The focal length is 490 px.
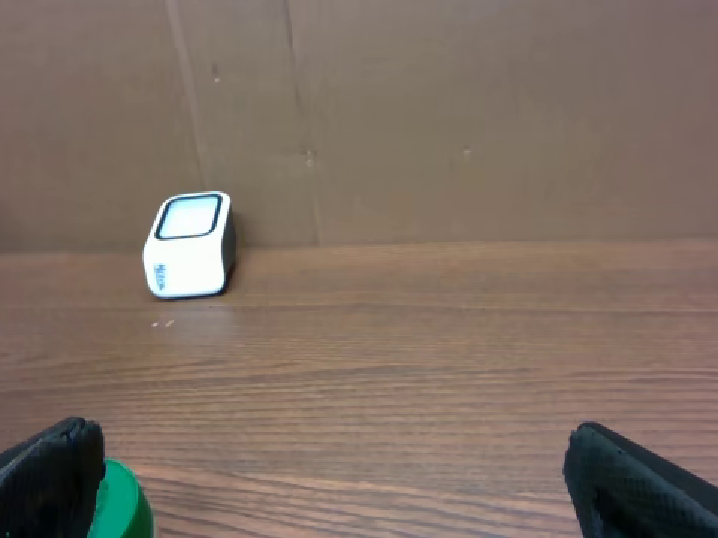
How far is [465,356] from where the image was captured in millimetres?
411

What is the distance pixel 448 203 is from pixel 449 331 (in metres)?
0.209

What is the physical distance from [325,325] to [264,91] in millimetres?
299

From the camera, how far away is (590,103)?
0.528 meters

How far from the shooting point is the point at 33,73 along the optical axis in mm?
615

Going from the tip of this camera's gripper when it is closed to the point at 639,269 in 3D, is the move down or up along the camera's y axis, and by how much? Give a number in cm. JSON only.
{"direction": "up", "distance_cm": 3.4}

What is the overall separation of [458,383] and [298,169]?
1.156ft

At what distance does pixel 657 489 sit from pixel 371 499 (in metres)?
0.250

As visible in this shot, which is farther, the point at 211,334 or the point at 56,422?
the point at 211,334

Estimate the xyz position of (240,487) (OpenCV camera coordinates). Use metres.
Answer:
(-0.076, 0.141, 0.308)

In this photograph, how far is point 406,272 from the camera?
556 millimetres

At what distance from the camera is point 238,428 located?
35.6 cm

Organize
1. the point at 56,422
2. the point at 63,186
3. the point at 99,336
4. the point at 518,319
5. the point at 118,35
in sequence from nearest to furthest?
the point at 56,422 < the point at 518,319 < the point at 99,336 < the point at 118,35 < the point at 63,186

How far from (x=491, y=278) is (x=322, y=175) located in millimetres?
244

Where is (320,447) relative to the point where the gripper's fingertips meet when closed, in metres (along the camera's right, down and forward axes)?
(-0.022, 0.088, 0.238)

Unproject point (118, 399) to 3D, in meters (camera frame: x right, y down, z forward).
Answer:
(-0.201, 0.109, 0.395)

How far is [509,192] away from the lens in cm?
58.4

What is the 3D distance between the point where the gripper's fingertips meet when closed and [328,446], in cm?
25.5

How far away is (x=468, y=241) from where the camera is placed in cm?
61.8

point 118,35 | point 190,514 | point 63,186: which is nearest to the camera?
point 190,514

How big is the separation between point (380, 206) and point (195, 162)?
253 mm

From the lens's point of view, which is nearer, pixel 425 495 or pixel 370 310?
pixel 425 495

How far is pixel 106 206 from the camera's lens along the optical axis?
68.8cm

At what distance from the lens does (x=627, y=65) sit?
0.506 metres

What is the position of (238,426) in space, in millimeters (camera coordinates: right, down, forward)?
(-89, 117, 356)

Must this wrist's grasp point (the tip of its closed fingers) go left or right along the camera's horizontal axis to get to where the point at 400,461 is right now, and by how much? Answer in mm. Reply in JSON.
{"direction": "right", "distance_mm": 31}

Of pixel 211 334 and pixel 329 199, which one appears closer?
pixel 211 334
